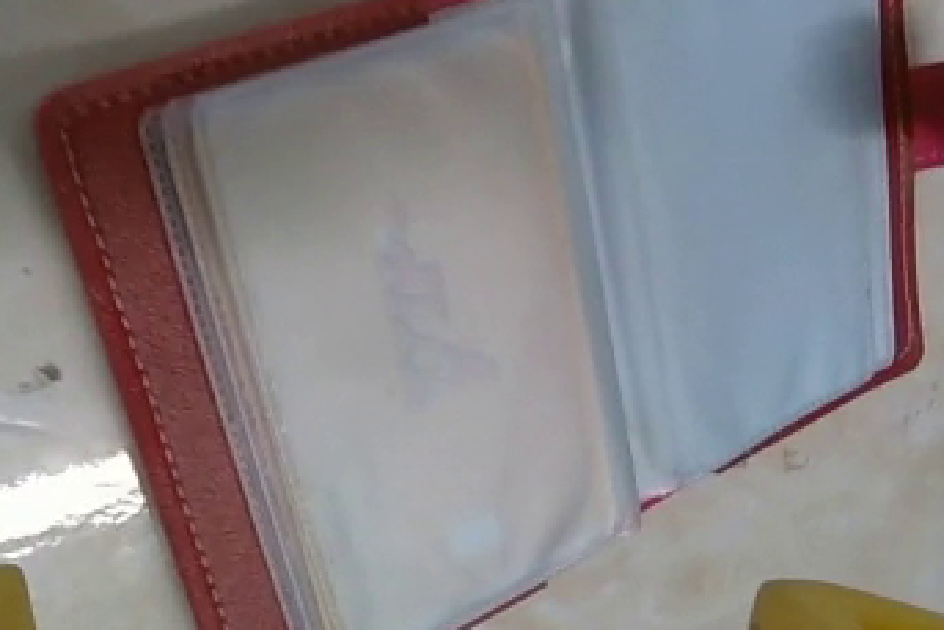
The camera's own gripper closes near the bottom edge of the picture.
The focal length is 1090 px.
Query: What left-right shift would put the TCP in line with the pocket @ (x=747, y=199)?
a: right: 6.2 cm
b: left: 6.2 cm
Result: a
Query: Tell me the along-axis distance from the gripper's tips to the pocket @ (x=747, y=199).
a: 10.4 cm
b: 15.9 cm
Result: a
